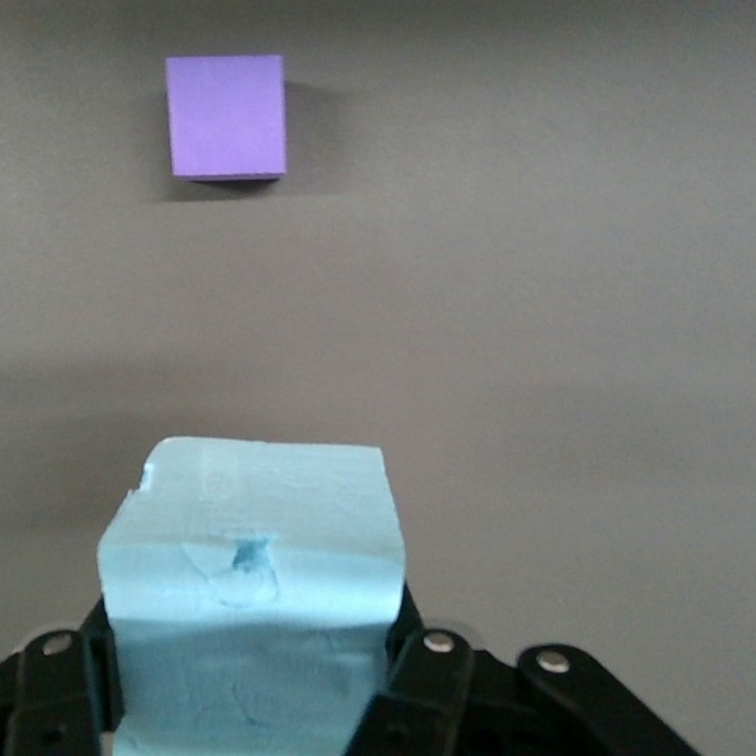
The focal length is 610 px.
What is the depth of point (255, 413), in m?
0.430
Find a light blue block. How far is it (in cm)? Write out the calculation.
Position in the image: (251, 558)
Edges: (104, 596), (400, 596)
Apparent size = 400 − 104 = 296 px
Actual size ≈ 6.4 cm
Distance from the camera = focal length × actual size ÷ apparent size = 610 × 6.4 ÷ 296 = 13.2 cm
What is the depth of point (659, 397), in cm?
44.3
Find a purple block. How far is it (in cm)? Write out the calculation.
Position in the image: (227, 101)
Edges: (224, 58), (227, 180)
Apparent size = √((227 − 224)² + (180 − 58)²) = 122 px
Actual size ≈ 6.2 cm
Distance from the camera = focal length × actual size ÷ apparent size = 610 × 6.2 ÷ 122 = 31.0 cm
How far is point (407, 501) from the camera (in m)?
0.453
